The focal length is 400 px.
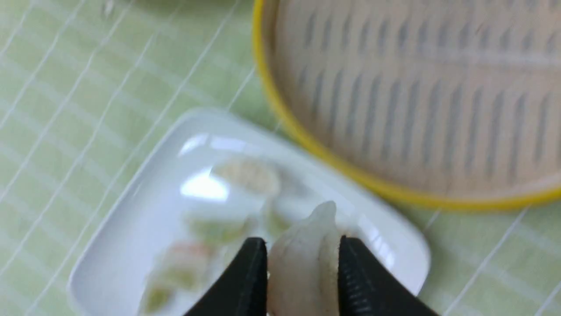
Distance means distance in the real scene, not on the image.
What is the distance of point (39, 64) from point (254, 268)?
399 millimetres

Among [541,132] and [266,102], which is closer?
[541,132]

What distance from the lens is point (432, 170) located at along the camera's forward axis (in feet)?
0.92

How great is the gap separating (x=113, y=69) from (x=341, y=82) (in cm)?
21.9

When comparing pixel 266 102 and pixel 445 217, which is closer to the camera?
pixel 445 217

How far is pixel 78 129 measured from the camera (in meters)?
0.37

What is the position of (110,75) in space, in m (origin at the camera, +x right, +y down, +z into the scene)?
(-0.167, -0.084, 0.374)

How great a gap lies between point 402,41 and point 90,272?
0.31 metres

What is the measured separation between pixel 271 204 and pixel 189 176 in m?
0.08

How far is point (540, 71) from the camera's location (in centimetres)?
27.1

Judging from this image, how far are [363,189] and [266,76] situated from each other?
0.11m

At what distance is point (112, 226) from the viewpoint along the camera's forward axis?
352 millimetres

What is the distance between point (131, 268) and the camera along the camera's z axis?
342 millimetres

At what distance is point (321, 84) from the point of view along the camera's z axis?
301 mm

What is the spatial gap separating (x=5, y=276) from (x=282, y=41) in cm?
33.8

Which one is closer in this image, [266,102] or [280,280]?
[280,280]

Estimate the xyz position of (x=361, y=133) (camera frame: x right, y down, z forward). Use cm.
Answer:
(5.4, -2.4, 29.4)

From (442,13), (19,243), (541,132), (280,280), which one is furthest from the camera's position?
(19,243)

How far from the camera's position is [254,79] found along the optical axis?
34.6 centimetres

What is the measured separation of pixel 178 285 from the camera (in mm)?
318

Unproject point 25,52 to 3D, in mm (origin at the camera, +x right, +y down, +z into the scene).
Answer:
(-263, -113, 397)

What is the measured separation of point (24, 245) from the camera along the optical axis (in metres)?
0.37

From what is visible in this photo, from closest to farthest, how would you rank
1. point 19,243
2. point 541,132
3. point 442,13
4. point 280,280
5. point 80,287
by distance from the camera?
point 280,280
point 541,132
point 442,13
point 80,287
point 19,243
